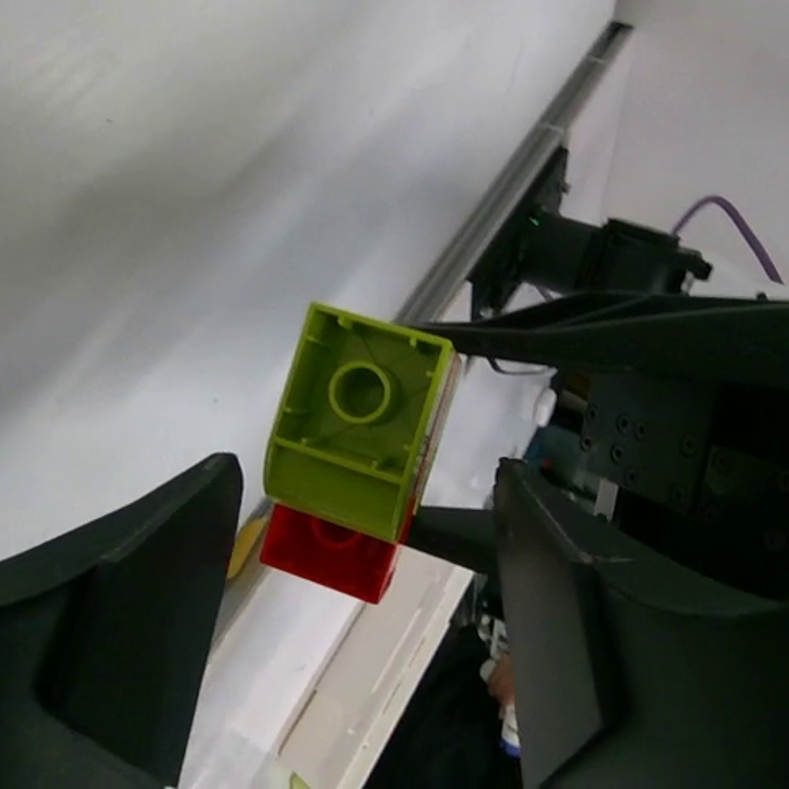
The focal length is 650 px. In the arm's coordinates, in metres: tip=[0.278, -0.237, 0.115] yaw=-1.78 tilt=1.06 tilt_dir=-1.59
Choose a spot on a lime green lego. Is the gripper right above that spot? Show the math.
Lime green lego: pixel (362, 403)
Where the gripper would land: (53, 339)
Offset right in the picture ≈ 0.005 m
Offset up in the picture ≈ 0.016 m (measured parallel to the ground, though from here the point appears below the landing spot)
Picture right, in the arm's axes = (cos(yaw), sin(yaw)) = (cos(-1.78), sin(-1.78)) = (-0.208, -0.978)
Picture up, in the arm's axes = (-sin(yaw), cos(yaw)) = (0.978, -0.208)
Move = offset right × picture right + offset up × picture up = 0.005 × (-0.208, -0.978) + 0.016 × (0.978, -0.208) = (0.015, -0.008) m
New position = tip + move = (0.278, -0.237) + (0.015, -0.008) = (0.293, -0.245) m
Length of the move = √(0.015² + (-0.008)²) = 0.017 m
Lined up (within 0.02 m)? 0.017 < 0.02, so yes
